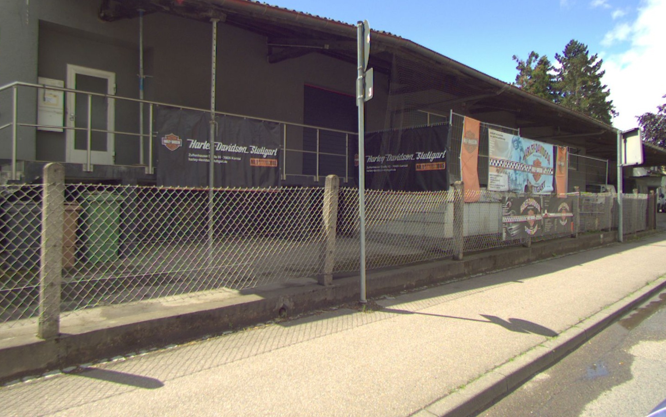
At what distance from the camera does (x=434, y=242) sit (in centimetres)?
985

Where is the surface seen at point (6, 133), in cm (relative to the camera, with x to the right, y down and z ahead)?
(-552, -121, 725)

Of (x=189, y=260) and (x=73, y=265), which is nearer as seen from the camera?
(x=73, y=265)

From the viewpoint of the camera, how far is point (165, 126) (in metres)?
7.61

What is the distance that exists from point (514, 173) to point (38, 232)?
10.5 metres

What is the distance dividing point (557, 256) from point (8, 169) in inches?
412

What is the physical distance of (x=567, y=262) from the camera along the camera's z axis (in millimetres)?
9707

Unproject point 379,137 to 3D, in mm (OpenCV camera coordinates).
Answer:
(1056, -1600, 10795)

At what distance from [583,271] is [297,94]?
7.51 meters

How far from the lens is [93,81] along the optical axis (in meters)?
10.1

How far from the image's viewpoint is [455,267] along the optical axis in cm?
759

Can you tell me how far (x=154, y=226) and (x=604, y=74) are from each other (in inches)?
2789

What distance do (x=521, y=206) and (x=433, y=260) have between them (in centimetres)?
298

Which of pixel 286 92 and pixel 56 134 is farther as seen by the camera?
pixel 286 92

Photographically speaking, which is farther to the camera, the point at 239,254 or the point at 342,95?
the point at 342,95

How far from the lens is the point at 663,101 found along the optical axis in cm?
7062

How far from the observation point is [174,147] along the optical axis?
7.71 metres

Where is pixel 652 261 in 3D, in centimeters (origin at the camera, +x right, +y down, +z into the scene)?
(673, 107, 1043)

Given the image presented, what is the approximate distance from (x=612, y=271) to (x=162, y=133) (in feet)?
27.6

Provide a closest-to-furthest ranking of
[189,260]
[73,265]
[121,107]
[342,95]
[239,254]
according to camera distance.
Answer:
[73,265]
[189,260]
[239,254]
[121,107]
[342,95]

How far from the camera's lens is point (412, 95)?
15.9 metres

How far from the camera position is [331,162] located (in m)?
13.5

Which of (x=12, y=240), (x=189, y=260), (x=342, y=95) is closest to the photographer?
(x=12, y=240)
